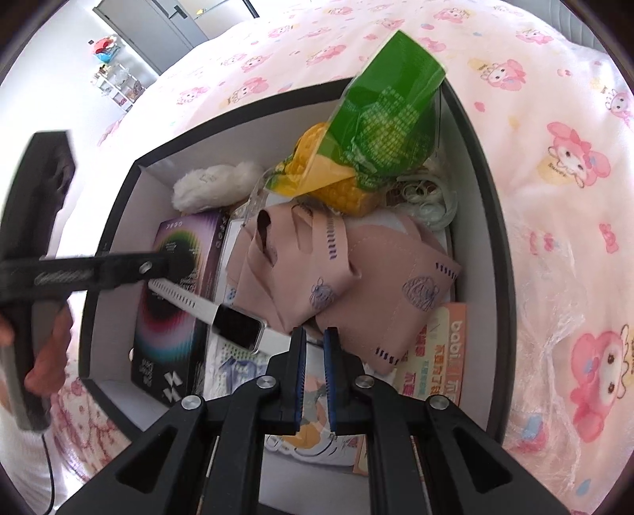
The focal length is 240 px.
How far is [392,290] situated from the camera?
12.2 centimetres

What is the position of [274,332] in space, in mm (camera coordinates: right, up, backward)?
(-25, -38, -148)

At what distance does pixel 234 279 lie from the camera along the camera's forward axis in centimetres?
16.9

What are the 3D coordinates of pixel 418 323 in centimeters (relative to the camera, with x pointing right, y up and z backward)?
(5.5, -2.8, -12.1)

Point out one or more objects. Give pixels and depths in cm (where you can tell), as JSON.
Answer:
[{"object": "smartwatch", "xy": [238, 325], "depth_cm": 15.9}, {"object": "orange printed packet", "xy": [439, 348], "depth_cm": 11.9}, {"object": "black box", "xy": [489, 221], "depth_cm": 7.7}, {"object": "pink face masks", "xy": [337, 273], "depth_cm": 11.5}, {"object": "pink cartoon-print sheet", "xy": [554, 158]}]

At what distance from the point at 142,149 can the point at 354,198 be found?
1.933ft

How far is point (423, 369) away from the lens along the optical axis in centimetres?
11.9

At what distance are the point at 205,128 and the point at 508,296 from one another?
0.222 metres

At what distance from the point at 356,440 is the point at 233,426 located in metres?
0.096

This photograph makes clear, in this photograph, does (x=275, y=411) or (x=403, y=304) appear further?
(x=403, y=304)

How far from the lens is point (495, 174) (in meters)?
0.156

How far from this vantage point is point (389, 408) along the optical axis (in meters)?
0.063

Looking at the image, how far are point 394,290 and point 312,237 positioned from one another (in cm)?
5.2

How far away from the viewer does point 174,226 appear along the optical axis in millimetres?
226

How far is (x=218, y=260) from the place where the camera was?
196mm

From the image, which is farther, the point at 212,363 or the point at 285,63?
the point at 285,63

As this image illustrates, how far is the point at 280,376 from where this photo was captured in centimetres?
8.6

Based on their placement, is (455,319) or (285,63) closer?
(455,319)
